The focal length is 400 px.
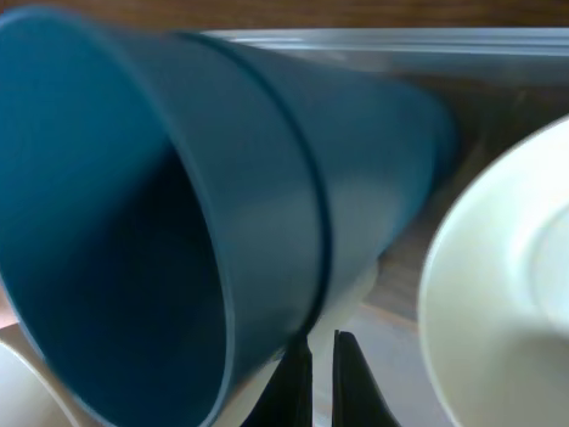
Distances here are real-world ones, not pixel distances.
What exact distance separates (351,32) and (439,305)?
6.82 inches

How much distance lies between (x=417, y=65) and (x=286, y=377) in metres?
0.206

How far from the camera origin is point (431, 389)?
271 mm

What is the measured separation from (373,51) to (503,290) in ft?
0.510

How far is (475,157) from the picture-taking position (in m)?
0.217

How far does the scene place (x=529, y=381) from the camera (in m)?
0.180

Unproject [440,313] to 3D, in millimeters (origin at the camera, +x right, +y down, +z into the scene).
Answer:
(68, 43, 166)

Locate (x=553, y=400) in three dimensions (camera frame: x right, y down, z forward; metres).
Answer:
(0.125, 0.087, 0.174)

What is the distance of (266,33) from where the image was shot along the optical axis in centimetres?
27.7

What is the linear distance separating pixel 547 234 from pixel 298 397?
17.3 cm

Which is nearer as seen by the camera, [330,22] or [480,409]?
[480,409]

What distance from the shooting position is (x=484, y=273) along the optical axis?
0.180 meters

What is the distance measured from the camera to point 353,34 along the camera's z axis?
24.2cm

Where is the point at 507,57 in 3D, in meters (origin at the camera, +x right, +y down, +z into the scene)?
(0.117, -0.081, 0.197)

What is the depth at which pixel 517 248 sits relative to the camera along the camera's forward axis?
0.611ft

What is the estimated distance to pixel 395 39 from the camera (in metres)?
0.228

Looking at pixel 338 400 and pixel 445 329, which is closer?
pixel 338 400

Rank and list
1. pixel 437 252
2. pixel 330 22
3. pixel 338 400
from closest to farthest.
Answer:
pixel 338 400 → pixel 437 252 → pixel 330 22

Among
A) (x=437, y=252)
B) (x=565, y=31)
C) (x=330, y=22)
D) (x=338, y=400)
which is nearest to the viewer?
(x=338, y=400)

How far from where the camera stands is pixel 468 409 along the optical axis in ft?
0.540

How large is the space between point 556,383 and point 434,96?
0.160 metres

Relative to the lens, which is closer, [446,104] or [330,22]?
[446,104]

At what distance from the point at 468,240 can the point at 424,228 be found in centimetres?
8.6
